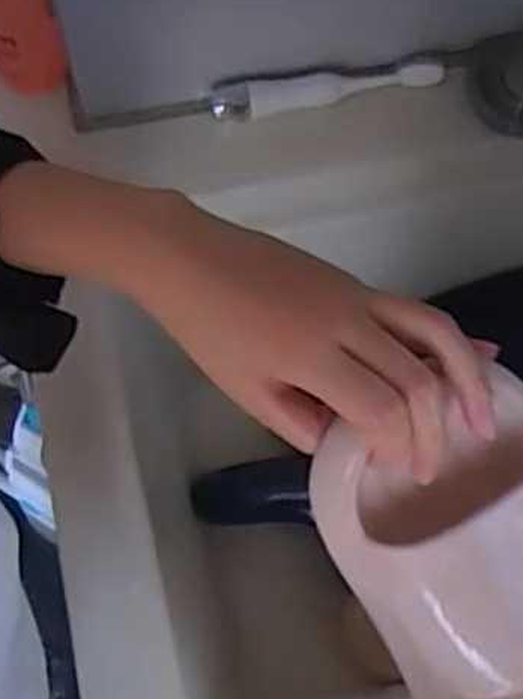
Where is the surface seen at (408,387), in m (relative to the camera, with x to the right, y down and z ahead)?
(0.052, 0.014, 0.335)

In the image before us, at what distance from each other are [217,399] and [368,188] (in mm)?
195

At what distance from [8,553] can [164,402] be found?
284 mm

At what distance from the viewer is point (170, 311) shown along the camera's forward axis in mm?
383

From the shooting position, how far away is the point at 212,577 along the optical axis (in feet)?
2.384

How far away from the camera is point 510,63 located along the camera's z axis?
69.1 centimetres

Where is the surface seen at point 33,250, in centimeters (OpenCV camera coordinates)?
(-9.8, -4.3, 40.4)

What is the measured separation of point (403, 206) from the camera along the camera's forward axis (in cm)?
69.7

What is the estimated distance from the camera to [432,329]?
34.8cm

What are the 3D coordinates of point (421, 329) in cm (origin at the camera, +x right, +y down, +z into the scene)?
(6.0, -0.7, 35.0)

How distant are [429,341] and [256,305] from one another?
0.067 metres

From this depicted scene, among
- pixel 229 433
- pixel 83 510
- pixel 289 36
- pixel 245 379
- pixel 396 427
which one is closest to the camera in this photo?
pixel 396 427

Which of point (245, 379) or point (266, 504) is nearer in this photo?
point (245, 379)

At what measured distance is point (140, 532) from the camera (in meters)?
0.586

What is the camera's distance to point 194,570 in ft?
2.373

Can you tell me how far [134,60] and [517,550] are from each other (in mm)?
435

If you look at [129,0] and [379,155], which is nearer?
[129,0]

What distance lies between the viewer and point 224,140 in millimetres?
682

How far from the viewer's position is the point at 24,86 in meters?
0.681

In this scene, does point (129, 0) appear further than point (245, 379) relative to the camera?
Yes

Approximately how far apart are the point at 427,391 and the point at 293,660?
44.0cm

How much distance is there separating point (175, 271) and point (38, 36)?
0.343m

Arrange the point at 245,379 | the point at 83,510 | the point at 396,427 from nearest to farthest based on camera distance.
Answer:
the point at 396,427 < the point at 245,379 < the point at 83,510
